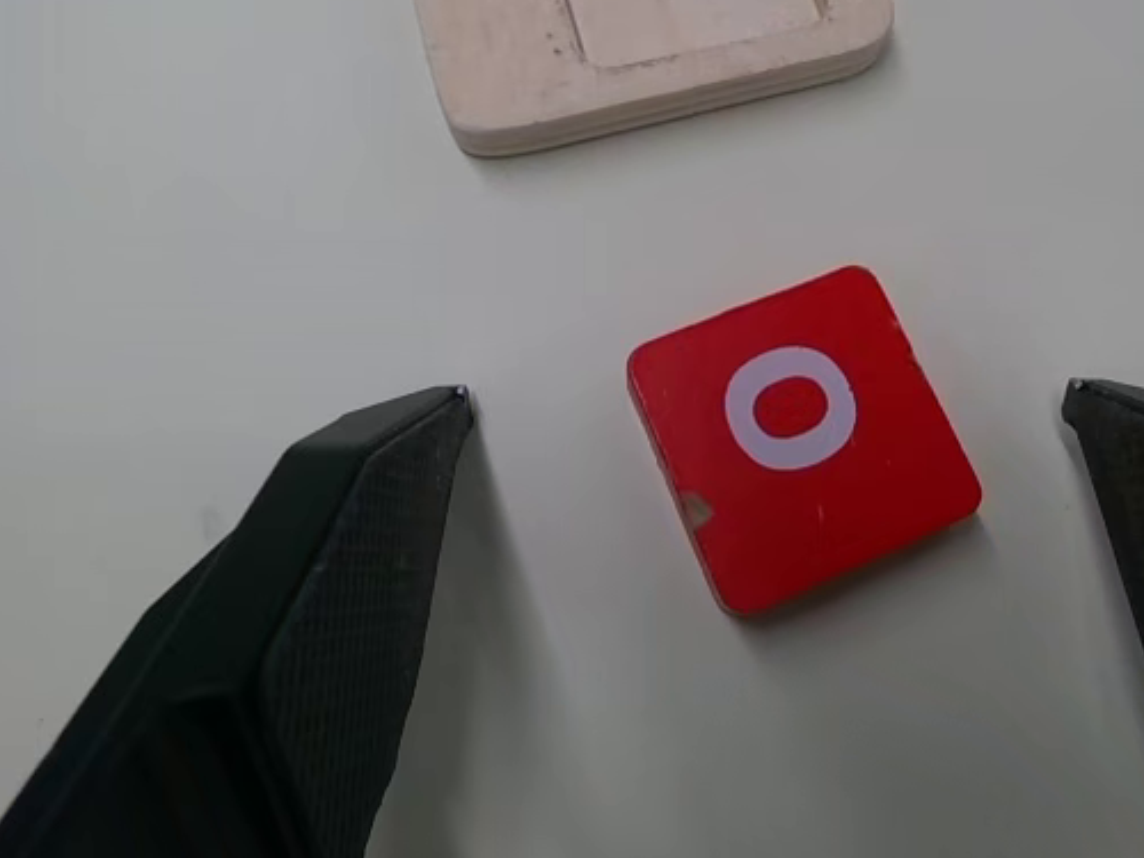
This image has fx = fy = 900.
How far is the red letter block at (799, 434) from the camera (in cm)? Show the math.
Physical span: about 2.9 cm
Edge pixels: (741, 308), (859, 566)
Apparent span = sqrt((859 - 741)^2 + (566 - 308)^2) = 284 px
Distance from the camera = focal length * physical span / apparent span = 900 * 2.9 / 284 = 9.2 cm
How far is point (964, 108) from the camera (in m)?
0.118
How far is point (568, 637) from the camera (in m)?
0.095
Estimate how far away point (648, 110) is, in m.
0.112
